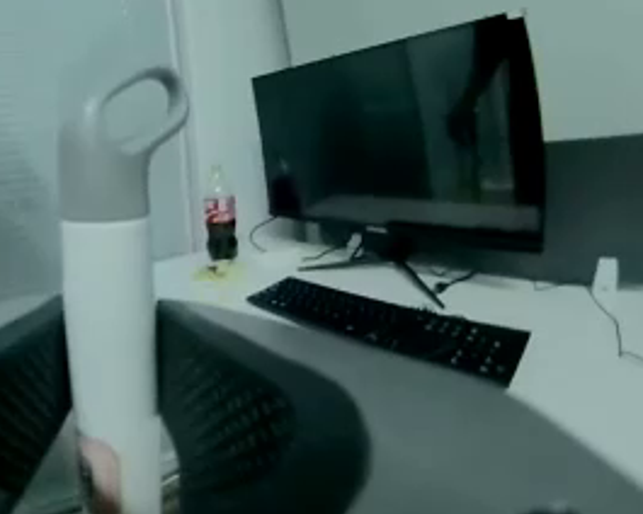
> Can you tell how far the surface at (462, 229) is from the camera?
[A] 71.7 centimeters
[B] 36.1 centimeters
[A]
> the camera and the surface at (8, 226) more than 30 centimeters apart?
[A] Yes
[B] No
[A]
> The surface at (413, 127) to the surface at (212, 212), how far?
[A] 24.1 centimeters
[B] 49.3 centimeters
[B]
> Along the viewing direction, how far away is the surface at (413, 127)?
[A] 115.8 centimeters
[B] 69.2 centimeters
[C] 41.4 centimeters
[B]
